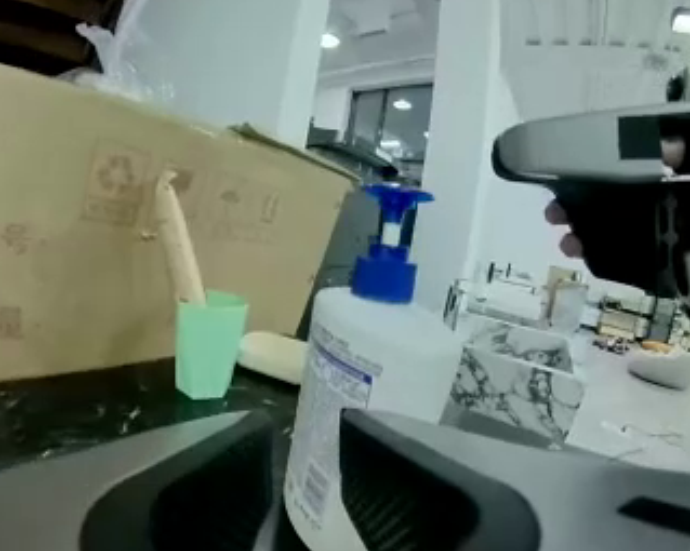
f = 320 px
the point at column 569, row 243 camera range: 0.2 m.
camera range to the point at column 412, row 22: 3.8 m.
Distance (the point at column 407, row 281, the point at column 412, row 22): 5.1 m.
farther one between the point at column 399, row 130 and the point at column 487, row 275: The point at column 399, row 130.
